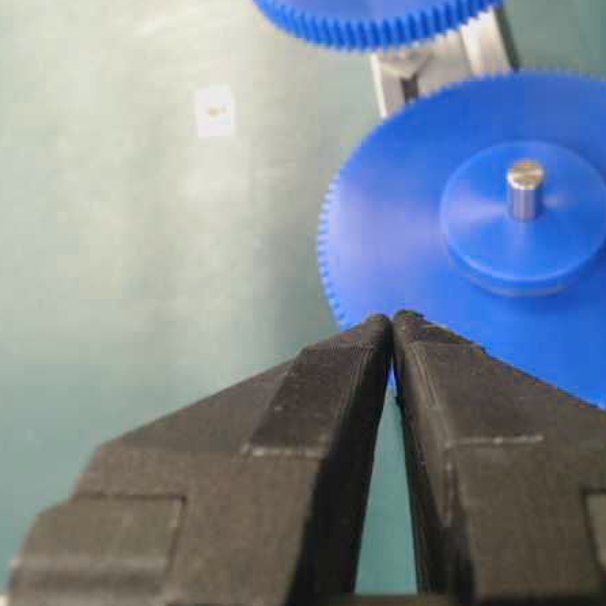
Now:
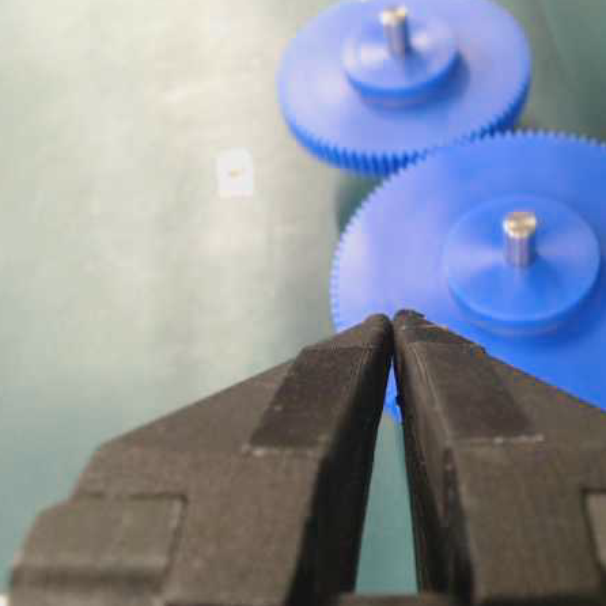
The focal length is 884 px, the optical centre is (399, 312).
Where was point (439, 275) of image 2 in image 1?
[436, 229]
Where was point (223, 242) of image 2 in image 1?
[203, 188]
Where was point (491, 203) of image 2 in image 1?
[493, 148]
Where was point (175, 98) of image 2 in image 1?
[150, 28]
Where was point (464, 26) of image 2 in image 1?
out of view
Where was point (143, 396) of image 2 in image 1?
[119, 356]
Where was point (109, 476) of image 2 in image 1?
on the gripper
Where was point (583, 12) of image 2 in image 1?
out of view
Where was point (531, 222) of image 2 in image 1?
[539, 172]
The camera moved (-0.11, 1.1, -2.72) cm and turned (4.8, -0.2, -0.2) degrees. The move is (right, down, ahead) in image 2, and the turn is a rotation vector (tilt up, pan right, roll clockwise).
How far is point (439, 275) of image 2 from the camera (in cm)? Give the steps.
In image 1: (436, 229)
Lens distortion: small
Without the rotation = (436, 229) rotated by (-4.8, 0.2, 0.2) degrees = (439, 303)
Shift in y = 303 − 275 = 28 px
Pixels from centre = 303 − 312 = -9 px
Depth = (focal length × move down − pixels from centre × move ahead) / shift = (884 × 1.1 − (-9) × (-2.72)) / 28 = (972.4 − 24.48) / 28 = 947.92 / 28 = 33.9 cm
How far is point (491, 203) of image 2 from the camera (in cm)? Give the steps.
In image 1: (493, 148)
Lens distortion: small
Without the rotation = (493, 148) rotated by (-4.8, 0.2, 0.2) degrees = (495, 224)
Shift in y = 224 − 203 = 21 px
Pixels from centre = 224 − 312 = -88 px
Depth = (focal length × move down − pixels from centre × move ahead) / shift = (884 × 1.1 − (-88) × (-2.72)) / 21 = (972.4 − 239.36) / 21 = 733.04 / 21 = 34.9 cm
